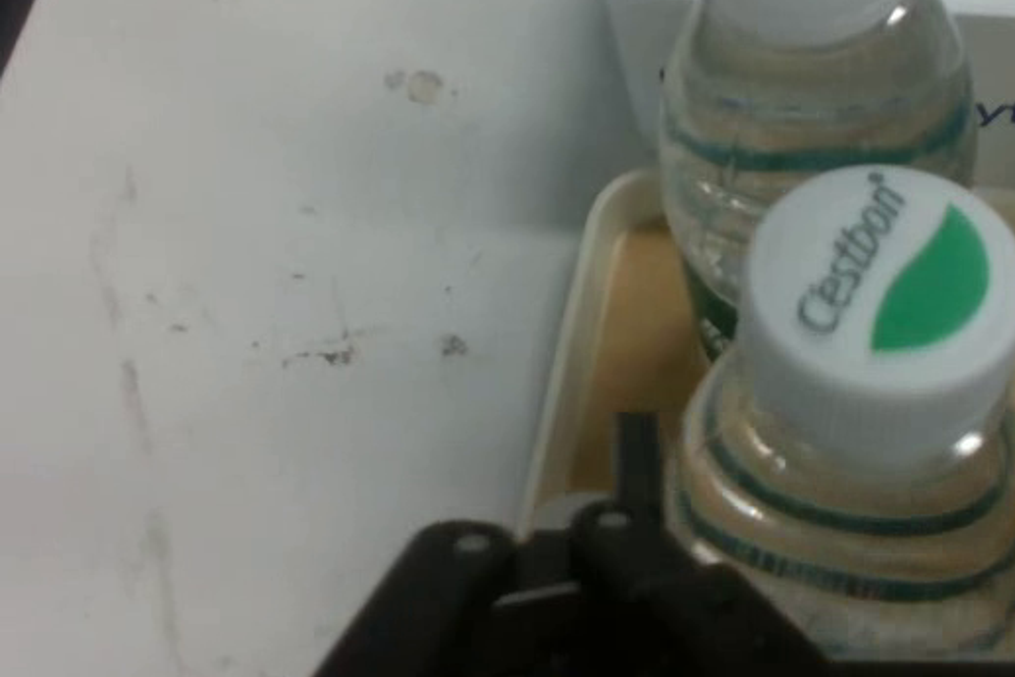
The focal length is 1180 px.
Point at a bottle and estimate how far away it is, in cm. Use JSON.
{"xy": [817, 59], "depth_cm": 17.2}
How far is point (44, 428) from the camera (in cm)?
35.6
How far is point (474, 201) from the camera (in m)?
0.368
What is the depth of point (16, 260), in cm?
38.5
